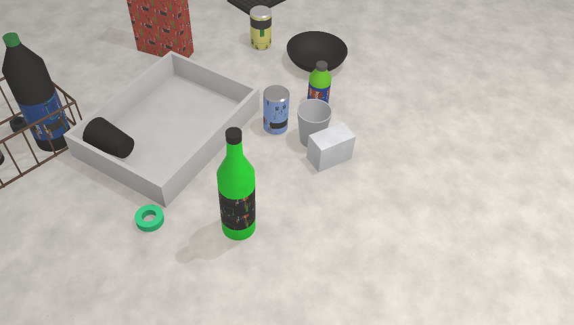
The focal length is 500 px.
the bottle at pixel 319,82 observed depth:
1.33 metres
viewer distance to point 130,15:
1.46 metres
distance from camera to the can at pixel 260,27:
1.51 metres
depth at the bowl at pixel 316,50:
1.58 metres
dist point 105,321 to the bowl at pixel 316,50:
0.99 metres
